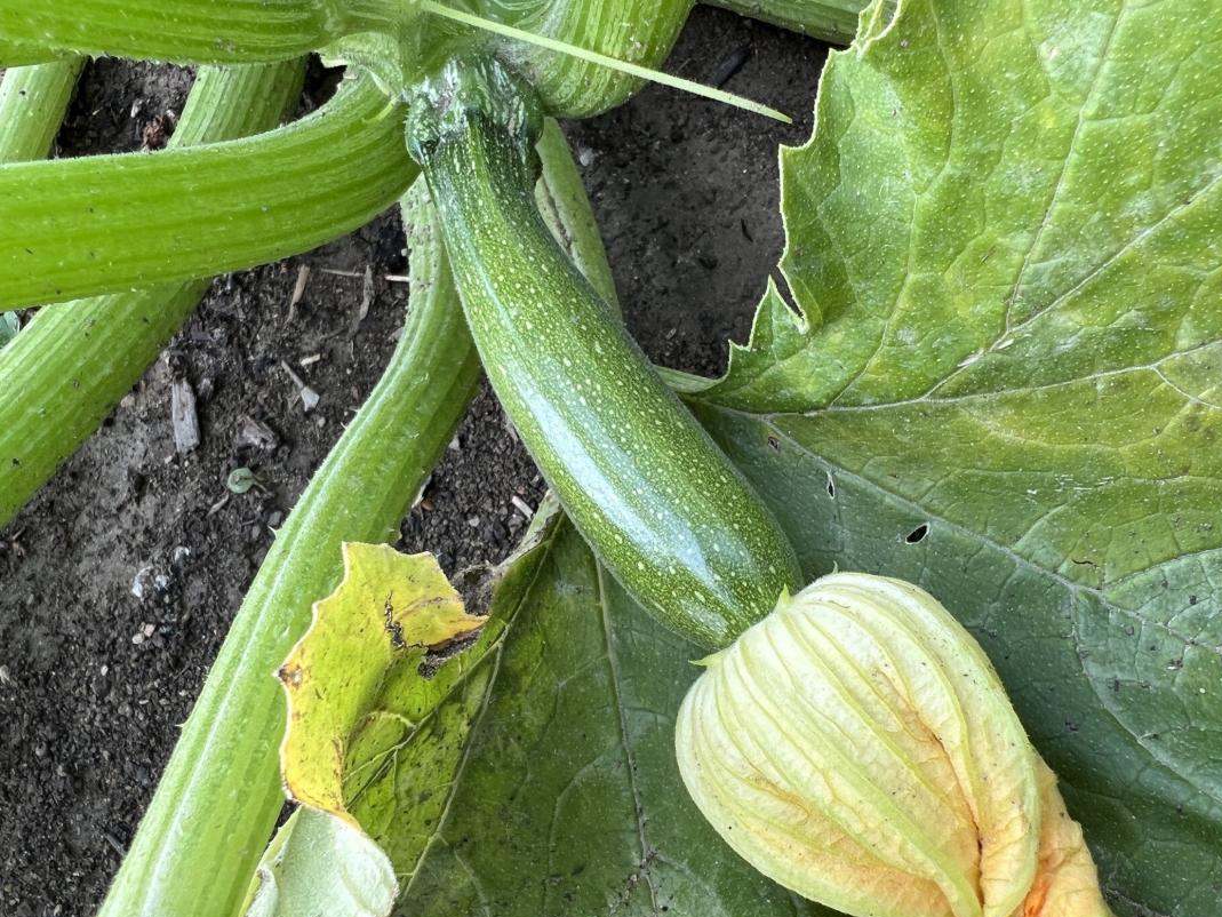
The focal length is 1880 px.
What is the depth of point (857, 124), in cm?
37.3
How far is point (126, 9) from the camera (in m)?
0.37
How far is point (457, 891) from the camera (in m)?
0.43
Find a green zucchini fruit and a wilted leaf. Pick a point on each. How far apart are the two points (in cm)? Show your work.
Green zucchini fruit: at (590, 375), depth ~ 40.1 cm
Wilted leaf: at (351, 779), depth ~ 40.2 cm
Offset in the image plane ~ 10.0 cm
Depth offset = 40.2 - 40.1 = 0.1 cm
Total distance = sqrt(offset in the image plane**2 + depth offset**2) = sqrt(10.0**2 + 0.1**2) = 10.0 cm
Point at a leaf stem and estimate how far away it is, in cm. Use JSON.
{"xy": [268, 624], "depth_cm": 40.5}
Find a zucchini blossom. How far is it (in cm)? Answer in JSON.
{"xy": [902, 791], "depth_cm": 36.6}
